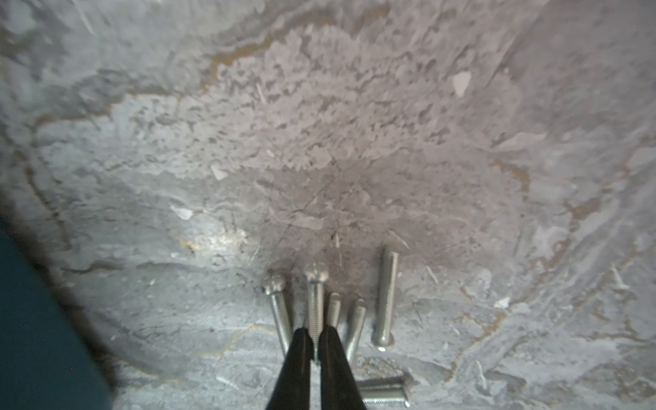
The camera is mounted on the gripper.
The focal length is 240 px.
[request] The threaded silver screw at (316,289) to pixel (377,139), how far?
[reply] 2.3 inches.
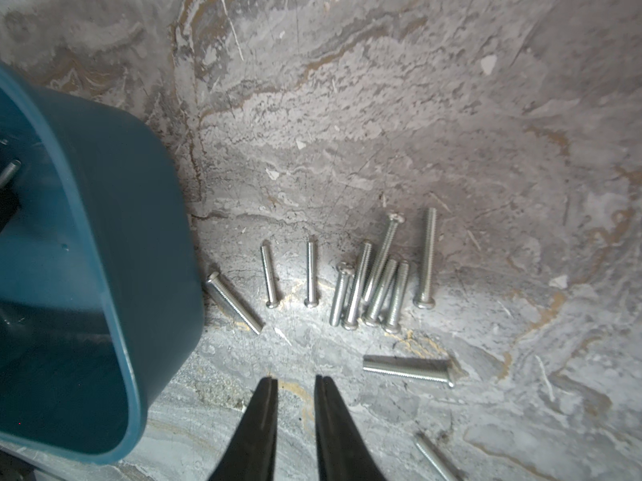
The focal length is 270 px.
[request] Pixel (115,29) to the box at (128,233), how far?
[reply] 4.3 inches.
